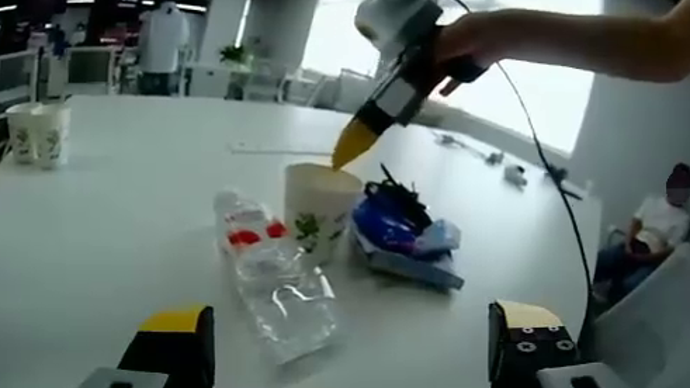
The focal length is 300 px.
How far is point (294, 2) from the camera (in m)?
4.568
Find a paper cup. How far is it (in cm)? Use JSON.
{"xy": [321, 194], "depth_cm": 24.3}
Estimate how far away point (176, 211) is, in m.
0.295
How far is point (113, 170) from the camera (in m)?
0.328
